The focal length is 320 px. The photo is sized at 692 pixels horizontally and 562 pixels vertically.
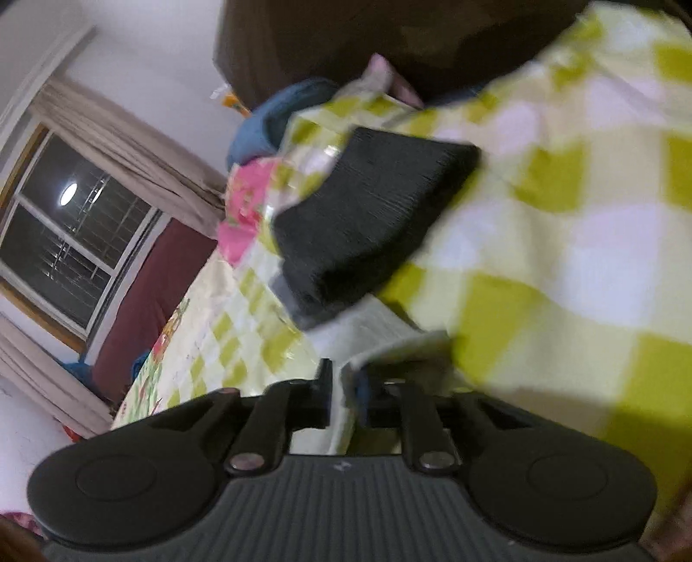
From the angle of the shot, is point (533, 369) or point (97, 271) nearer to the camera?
point (533, 369)

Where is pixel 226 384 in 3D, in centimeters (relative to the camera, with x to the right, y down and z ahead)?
(-17.3, 14.5, 45.7)

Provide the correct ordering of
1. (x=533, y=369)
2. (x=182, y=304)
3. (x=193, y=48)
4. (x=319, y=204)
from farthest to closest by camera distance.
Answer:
1. (x=193, y=48)
2. (x=182, y=304)
3. (x=319, y=204)
4. (x=533, y=369)

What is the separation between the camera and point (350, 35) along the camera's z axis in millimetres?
530

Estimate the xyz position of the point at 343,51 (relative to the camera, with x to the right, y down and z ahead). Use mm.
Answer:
(6, -542, 587)

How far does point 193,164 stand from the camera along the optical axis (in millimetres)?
2030

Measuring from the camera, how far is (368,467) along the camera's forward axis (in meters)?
0.055

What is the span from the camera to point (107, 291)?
2.067m

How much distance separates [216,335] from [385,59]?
2.201 feet

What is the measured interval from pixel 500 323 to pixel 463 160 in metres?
0.159

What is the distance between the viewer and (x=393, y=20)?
1.428 feet

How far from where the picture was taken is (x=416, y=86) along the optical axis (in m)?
0.552

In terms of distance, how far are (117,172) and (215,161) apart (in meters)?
0.748

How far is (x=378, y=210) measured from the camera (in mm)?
285

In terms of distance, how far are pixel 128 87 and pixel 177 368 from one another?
89.19 inches

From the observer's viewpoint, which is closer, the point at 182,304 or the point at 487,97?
the point at 487,97

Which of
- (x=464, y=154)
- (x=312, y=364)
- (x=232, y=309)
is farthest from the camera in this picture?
(x=232, y=309)

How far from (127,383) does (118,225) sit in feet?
4.073

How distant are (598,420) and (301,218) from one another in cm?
33.6

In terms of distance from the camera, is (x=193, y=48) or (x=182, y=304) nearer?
(x=182, y=304)

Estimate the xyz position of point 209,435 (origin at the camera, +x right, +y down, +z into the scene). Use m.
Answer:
(-0.030, 0.034, 0.065)

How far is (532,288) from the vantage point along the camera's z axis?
141mm

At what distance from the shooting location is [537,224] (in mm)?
156
